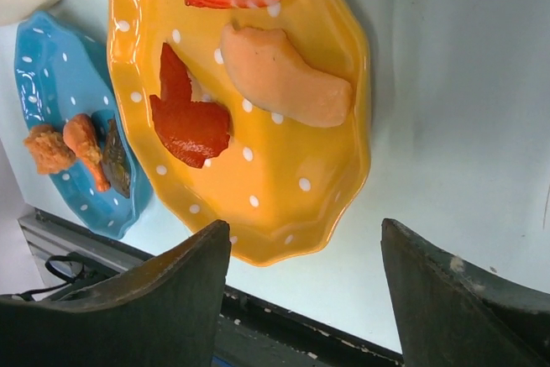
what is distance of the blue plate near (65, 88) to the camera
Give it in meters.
0.33 metres
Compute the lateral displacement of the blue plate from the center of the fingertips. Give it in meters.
0.22 metres left
